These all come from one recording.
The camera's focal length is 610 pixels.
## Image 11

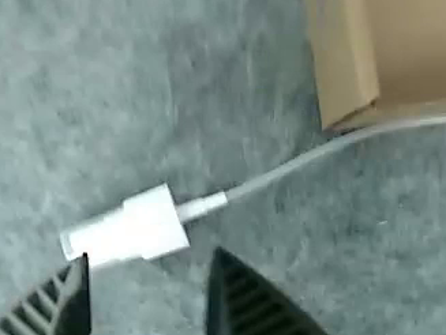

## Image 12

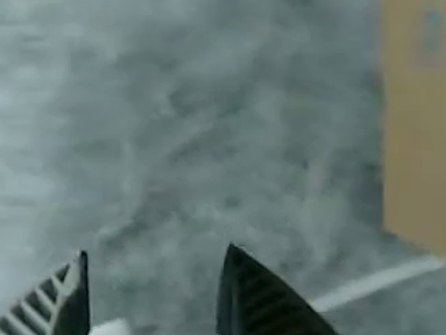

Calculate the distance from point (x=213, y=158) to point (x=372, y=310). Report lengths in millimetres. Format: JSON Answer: {"result_mm": 48}
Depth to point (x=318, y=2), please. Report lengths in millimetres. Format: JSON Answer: {"result_mm": 128}
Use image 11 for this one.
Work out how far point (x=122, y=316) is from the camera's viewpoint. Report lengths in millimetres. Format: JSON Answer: {"result_mm": 211}
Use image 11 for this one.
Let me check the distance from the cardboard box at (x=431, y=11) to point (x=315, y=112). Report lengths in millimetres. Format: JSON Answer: {"result_mm": 51}
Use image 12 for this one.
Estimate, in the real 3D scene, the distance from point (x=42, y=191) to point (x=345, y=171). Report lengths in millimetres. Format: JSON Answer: {"result_mm": 63}
